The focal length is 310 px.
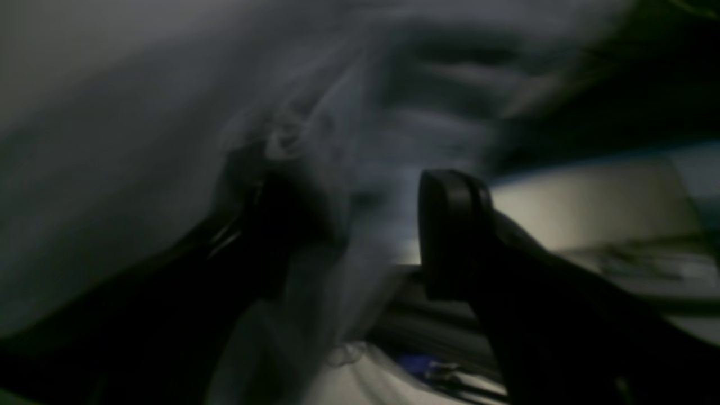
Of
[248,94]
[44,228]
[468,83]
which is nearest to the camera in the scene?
[44,228]

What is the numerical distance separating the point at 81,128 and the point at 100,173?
0.020 m

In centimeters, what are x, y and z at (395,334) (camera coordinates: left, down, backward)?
(-2.6, 11.3, -26.7)

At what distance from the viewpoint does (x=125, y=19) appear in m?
0.139

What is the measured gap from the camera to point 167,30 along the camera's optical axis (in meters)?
0.146

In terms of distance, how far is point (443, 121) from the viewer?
220mm

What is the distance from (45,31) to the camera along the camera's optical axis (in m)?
0.125

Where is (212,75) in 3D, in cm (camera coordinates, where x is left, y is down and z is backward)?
(7.9, -6.7, -15.6)

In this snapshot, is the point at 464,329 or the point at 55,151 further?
the point at 464,329

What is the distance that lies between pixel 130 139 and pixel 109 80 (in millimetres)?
26

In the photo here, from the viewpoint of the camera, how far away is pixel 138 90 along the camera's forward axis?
0.457 ft

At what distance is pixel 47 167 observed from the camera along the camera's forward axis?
0.121 metres

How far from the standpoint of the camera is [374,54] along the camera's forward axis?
7.54 inches

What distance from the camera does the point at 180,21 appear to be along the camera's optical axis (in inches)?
5.84

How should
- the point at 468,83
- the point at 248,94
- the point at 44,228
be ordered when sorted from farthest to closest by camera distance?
1. the point at 468,83
2. the point at 248,94
3. the point at 44,228

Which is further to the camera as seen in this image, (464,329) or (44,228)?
(464,329)

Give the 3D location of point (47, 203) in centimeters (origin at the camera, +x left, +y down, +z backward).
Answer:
(12.8, -0.1, -12.0)

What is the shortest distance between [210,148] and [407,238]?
0.132 meters

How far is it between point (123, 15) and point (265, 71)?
0.213 feet

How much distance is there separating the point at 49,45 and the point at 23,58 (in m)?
0.011

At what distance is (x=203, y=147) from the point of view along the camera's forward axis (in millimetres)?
153

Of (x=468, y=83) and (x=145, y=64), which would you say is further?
(x=468, y=83)

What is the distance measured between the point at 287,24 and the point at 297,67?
0.078ft
